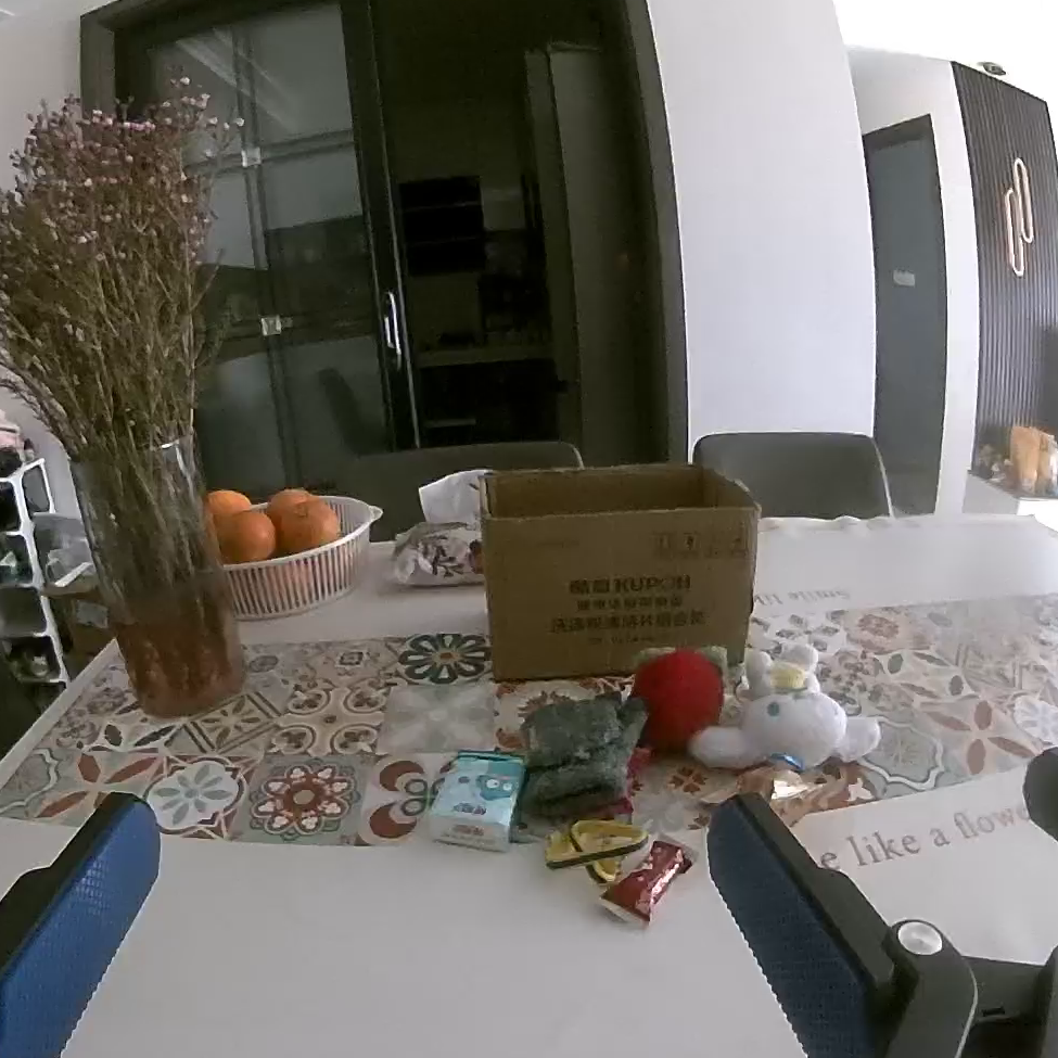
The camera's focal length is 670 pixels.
Does the white plush bunny come before or after the image centre in a left-to-right scan?
A: after B: before
Answer:
A
Pushing it toward the image centre, which direction does the white plush bunny go: right or left?
A: right B: left
Answer:
B
